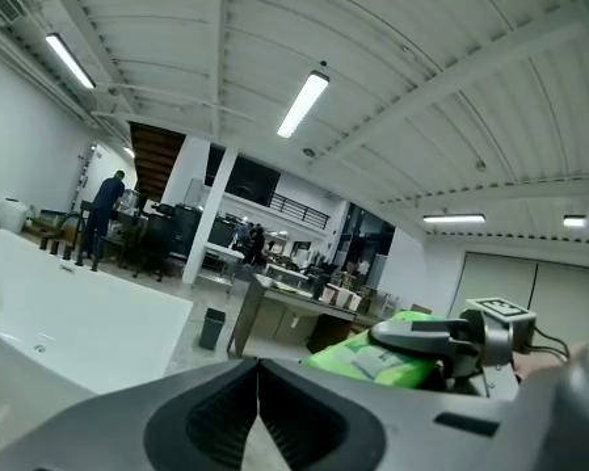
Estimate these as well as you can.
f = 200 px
Tell me the distance from the viewpoint to the spot at x=224, y=340.
Depth: 1.7 m.
how far away is the spot at x=210, y=263 from the camera in this shot
I'd say 3.8 m.
I'd like to know how much farther the spot at x=207, y=117 is than the bottle at x=369, y=357 from where the camera is.
Depth difference is 3.0 m.
Estimate the distance from the camera to the spot at x=392, y=141.
Roughly 2.7 m.
Depth estimate for the spot at x=100, y=308, please.
I'd say 0.5 m.
How much more distant from the viewpoint is the spot at x=189, y=307 than the spot at x=428, y=365?
Roughly 0.7 m.
